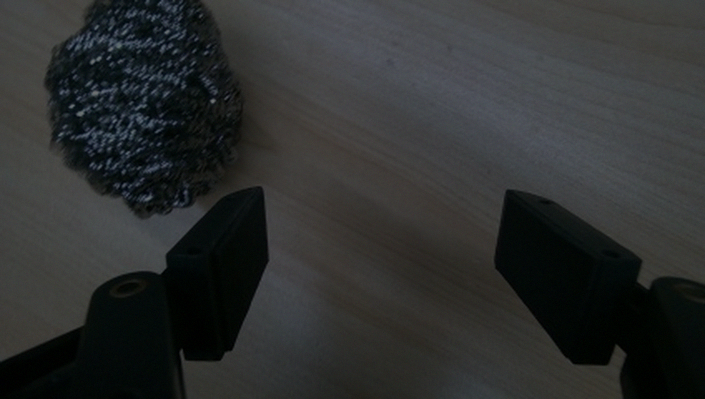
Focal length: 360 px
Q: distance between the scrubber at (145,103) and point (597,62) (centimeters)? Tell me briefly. Close to 15 cm.
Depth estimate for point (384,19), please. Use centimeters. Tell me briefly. 14 cm, roughly.
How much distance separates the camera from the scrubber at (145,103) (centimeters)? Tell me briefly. It's about 9 cm away.
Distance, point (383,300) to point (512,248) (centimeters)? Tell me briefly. I get 5 cm.
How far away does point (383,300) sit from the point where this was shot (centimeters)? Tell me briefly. Depth: 13 cm.
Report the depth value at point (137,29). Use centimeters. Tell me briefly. Around 10 cm.
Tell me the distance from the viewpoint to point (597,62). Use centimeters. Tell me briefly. Looks like 13 cm.
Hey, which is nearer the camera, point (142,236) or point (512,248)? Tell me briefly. That's point (512,248).
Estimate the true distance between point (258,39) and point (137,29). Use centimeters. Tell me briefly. I'd say 5 cm.
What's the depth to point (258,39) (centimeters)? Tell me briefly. Point (258,39) sits about 14 cm away.
